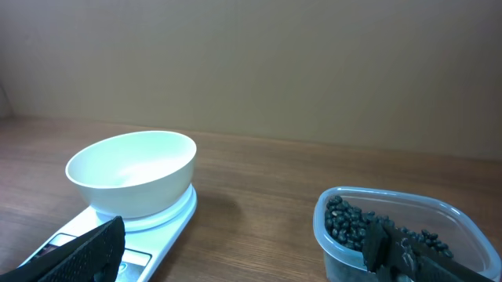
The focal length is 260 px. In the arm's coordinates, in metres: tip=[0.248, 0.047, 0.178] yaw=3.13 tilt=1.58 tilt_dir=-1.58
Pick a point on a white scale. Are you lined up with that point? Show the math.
White scale: at (152, 230)
Going straight down, the gripper lands: below the image
Offset right in the image ≈ -0.125 m
Offset up in the image ≈ 0.176 m
Image right, in the arm's axes = (cos(yaw), sin(yaw)) = (cos(3.13), sin(3.13)) = (-1.000, 0.012)
Image up, in the arm's axes = (-sin(yaw), cos(yaw)) = (-0.012, -1.000)
Move = offset right · image right + offset up · image up = -0.125 · (-1.000, 0.012) + 0.176 · (-0.012, -1.000) = (0.123, -0.177) m
Goal = tip + move = (0.248, 0.047) + (0.123, -0.177) = (0.371, -0.130) m
Distance to move = √(0.123² + (-0.177)²) = 0.216 m
Lined up (within 0.02 m)? 0.216 ≥ 0.02, so no
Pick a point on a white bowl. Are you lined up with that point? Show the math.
White bowl: at (129, 172)
Going straight down, the gripper lands: below the image
Offset right in the image ≈ -0.191 m
Offset up in the image ≈ 0.275 m
Image right, in the arm's axes = (cos(yaw), sin(yaw)) = (cos(3.13), sin(3.13)) = (-1.000, 0.012)
Image up, in the arm's axes = (-sin(yaw), cos(yaw)) = (-0.012, -1.000)
Move = offset right · image right + offset up · image up = -0.191 · (-1.000, 0.012) + 0.275 · (-0.012, -1.000) = (0.188, -0.277) m
Goal = tip + move = (0.248, 0.047) + (0.188, -0.277) = (0.436, -0.230) m
Distance to move = √(0.188² + (-0.277)²) = 0.335 m
Lined up (within 0.02 m)? 0.335 ≥ 0.02, so no
